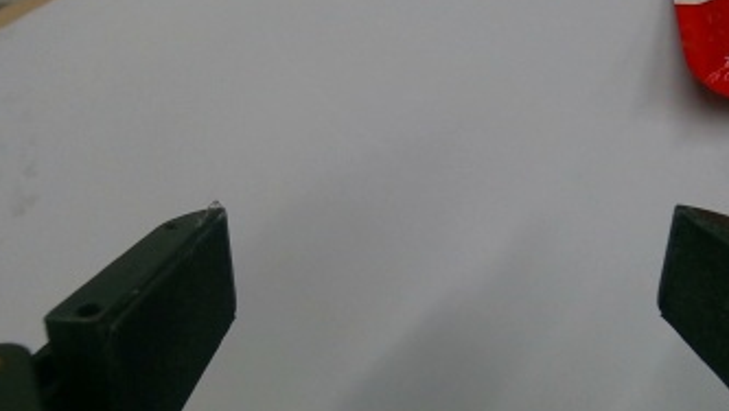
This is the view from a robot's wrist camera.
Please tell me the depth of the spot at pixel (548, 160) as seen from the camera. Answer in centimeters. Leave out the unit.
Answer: 17.5
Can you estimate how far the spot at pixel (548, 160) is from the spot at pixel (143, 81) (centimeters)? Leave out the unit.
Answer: 21.2
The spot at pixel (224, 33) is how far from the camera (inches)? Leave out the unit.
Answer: 10.6
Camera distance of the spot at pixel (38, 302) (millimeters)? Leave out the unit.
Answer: 190
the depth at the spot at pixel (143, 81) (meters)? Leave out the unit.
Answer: 0.259
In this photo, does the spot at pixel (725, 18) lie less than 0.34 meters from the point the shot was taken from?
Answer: Yes
